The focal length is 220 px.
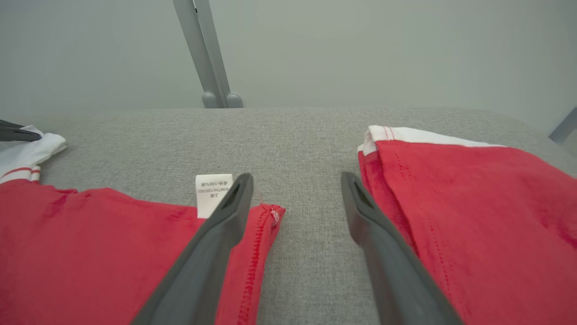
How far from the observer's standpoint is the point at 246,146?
9.20 inches

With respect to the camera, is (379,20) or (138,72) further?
(138,72)

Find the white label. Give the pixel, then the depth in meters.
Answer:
(212,192), 0.163 meters

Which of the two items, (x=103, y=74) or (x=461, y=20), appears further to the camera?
(x=103, y=74)

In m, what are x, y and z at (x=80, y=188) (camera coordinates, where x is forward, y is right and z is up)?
(0.196, -0.188, -0.025)

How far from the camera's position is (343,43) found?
0.480 metres

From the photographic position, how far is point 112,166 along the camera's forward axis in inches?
8.51

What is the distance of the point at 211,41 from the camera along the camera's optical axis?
1.634 feet

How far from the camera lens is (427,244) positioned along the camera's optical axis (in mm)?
117

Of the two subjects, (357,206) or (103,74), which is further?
(103,74)

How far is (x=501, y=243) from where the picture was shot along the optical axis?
11.8 centimetres

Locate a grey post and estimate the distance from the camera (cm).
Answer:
(207, 54), 52.8 cm

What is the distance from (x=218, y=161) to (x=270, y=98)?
1.342 feet

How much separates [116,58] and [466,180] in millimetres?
731

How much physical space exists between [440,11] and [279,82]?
36.1 centimetres

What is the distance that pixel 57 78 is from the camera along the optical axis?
588mm

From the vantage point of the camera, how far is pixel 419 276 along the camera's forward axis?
0.199 feet

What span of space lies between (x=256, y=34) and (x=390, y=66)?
0.307 metres

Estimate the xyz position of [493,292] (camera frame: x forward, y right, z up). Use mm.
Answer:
(105, 102, -65)
